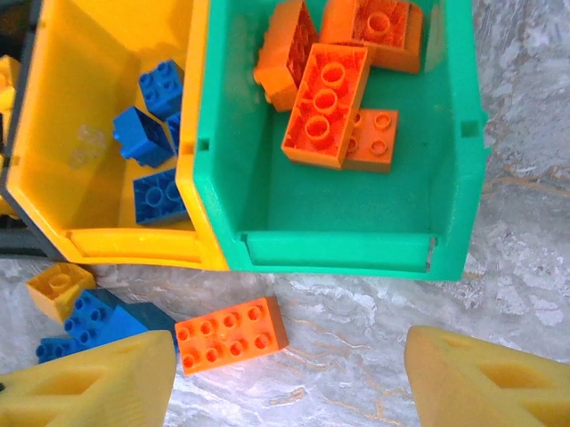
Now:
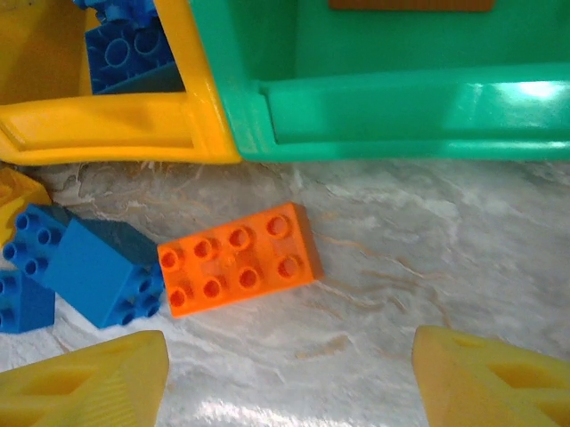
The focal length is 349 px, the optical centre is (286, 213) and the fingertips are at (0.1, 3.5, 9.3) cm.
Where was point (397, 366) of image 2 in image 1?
[338, 410]
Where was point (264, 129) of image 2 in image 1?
[244, 257]
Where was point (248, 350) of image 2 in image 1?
[237, 399]
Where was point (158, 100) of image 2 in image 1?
[180, 236]
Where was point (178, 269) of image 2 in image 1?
[189, 341]
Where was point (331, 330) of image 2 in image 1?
[294, 384]
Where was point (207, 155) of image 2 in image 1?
[210, 267]
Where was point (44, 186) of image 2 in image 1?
[91, 273]
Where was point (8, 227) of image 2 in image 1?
[67, 305]
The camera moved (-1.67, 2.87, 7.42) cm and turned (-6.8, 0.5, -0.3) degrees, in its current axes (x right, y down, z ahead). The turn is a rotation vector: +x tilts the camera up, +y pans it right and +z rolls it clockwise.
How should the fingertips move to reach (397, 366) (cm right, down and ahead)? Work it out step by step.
Same point in image 1: (338, 410)
Lens distortion: small
With the camera's turn undone = (338, 410) rotated by (6.8, -0.5, 0.3) degrees = (331, 359)
Disparity in x = 331 - 397 = -66 px
Pixels from centre = 331 - 286 = 45 px
Depth = (focal length * move right - pixels from centre * move ahead) / disparity = (349 * (-1.67) - 45 * 7.42) / (-66) = (-582.83 - 333.9) / (-66) = -916.73 / (-66) = 13.9 cm
Right of the camera = (x - centre x) * depth / focal length = (397 - 286) * 13.9 / 349 = 4.4 cm
Down from the camera = (y - centre y) * depth / focal length = (366 - 213) * 13.9 / 349 = 6.1 cm
From the fingertips = (right, down, depth) - fingertips = (4.4, 6.1, 13.9) - (0.1, 3.5, 9.3) = (4.3, 2.6, 4.6) cm
Between the fingers? no
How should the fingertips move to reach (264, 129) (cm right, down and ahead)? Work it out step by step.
Same point in image 1: (244, 257)
Lens distortion: small
With the camera's turn undone = (244, 257) rotated by (6.8, -0.5, 0.3) degrees = (241, 215)
Disparity in y = 215 - 129 = 86 px
Pixels from centre = 215 - 213 = 2 px
Depth = (focal length * move down - pixels from centre * move ahead) / disparity = (349 * 2.87 - 2 * 7.42) / 86 = (1001.63 - 14.84) / 86 = 986.79 / 86 = 11.5 cm
Right of the camera = (x - centre x) * depth / focal length = (264 - 286) * 11.5 / 349 = -0.7 cm
Down from the camera = (y - centre y) * depth / focal length = (129 - 213) * 11.5 / 349 = -2.8 cm
From the fingertips = (right, down, depth) - fingertips = (-0.7, -2.8, 11.5) - (0.1, 3.5, 9.3) = (-0.8, -6.3, 2.2) cm
Between the fingers? no
